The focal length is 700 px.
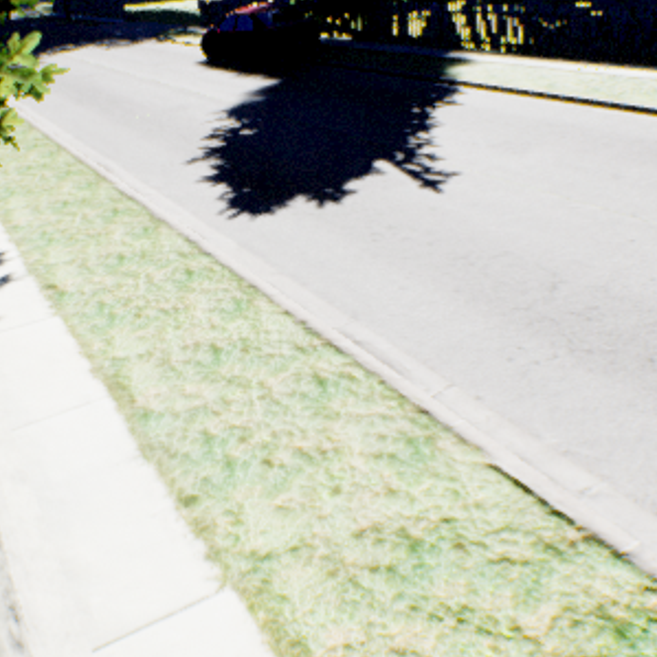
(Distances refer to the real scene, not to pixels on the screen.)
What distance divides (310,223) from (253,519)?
213 inches

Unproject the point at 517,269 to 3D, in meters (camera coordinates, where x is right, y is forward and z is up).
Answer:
(1.92, 7.71, 0.65)

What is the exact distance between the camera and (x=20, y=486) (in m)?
3.70

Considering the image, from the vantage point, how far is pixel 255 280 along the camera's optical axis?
24.6ft

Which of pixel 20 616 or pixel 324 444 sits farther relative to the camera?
pixel 324 444

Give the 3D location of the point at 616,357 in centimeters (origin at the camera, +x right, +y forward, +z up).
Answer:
(230, 619, -20)

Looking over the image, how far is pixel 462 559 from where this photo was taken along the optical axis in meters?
4.21

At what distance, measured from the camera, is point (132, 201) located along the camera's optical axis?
396 inches

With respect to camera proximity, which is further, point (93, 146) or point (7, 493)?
point (93, 146)

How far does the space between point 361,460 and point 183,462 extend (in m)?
1.23

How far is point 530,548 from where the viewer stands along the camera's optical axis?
428cm

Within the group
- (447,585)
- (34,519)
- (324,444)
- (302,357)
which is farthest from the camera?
(302,357)

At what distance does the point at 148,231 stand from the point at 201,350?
3.27 meters

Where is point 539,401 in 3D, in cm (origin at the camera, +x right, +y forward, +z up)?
(155, 569, -52)

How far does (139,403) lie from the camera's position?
5566 millimetres

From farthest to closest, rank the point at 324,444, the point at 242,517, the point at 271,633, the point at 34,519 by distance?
the point at 324,444 → the point at 242,517 → the point at 271,633 → the point at 34,519

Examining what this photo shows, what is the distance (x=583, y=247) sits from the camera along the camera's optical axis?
812 cm

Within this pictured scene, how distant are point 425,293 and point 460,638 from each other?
4.04 metres

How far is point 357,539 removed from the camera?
4329mm

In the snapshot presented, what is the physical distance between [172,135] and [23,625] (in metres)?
12.5

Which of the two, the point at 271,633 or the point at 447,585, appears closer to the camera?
the point at 271,633

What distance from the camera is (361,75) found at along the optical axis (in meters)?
18.6

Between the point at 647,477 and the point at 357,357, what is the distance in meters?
2.24
